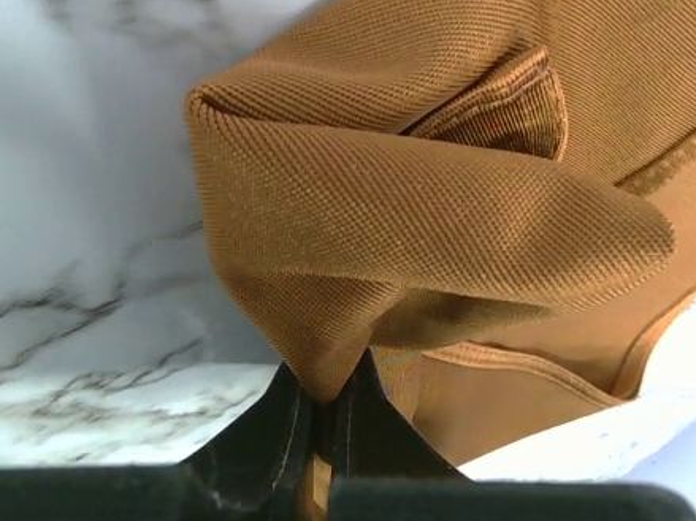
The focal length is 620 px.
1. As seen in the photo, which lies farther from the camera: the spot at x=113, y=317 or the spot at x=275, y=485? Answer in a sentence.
It's the spot at x=113, y=317.
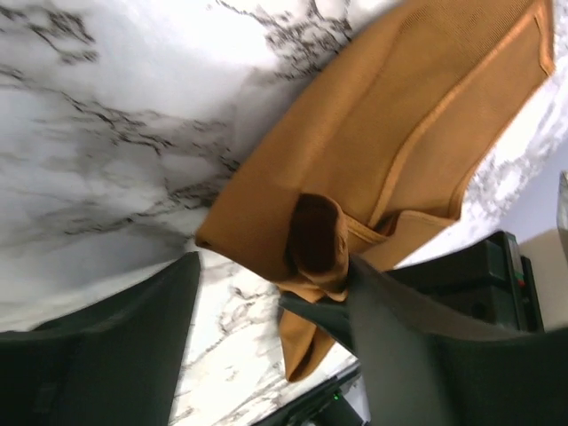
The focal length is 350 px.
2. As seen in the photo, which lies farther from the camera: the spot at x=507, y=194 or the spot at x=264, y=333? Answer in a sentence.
It's the spot at x=507, y=194.
